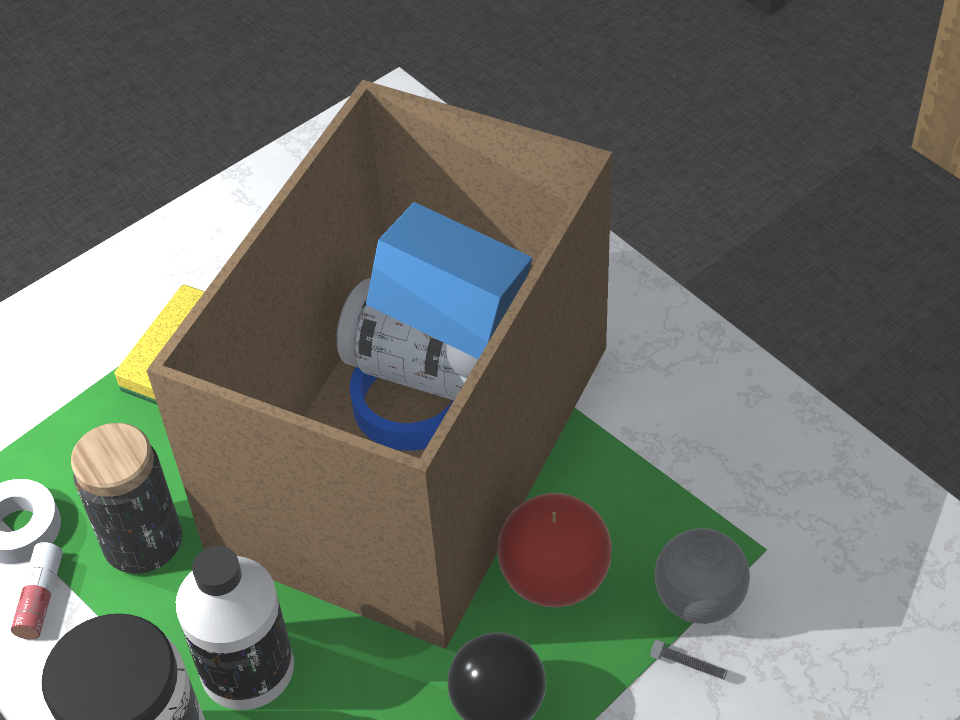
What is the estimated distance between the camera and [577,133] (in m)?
2.414

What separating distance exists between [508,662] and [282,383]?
0.961 ft

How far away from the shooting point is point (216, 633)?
106.9cm

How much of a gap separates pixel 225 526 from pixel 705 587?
343mm

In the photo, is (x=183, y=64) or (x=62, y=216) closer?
(x=62, y=216)

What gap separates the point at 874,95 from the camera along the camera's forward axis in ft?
8.002

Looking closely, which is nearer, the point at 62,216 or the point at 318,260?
the point at 318,260

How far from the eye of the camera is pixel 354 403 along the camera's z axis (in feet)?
4.185

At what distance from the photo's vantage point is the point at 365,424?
50.09 inches

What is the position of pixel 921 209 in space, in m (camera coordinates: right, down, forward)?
(0.615, -0.210, 2.290)

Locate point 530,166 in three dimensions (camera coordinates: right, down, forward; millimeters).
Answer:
(37, -141, 1201)

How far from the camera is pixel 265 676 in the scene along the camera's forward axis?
112.1cm

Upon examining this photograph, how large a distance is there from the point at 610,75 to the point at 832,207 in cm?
41.3

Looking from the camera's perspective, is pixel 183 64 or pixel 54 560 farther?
pixel 183 64

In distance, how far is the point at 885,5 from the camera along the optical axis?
101.02 inches

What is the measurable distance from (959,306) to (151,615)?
1340mm

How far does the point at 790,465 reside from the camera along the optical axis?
1.257 m

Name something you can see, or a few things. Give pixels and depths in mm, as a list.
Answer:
- bolt (685,660): 1146 mm
- jar (126,497): 1142 mm
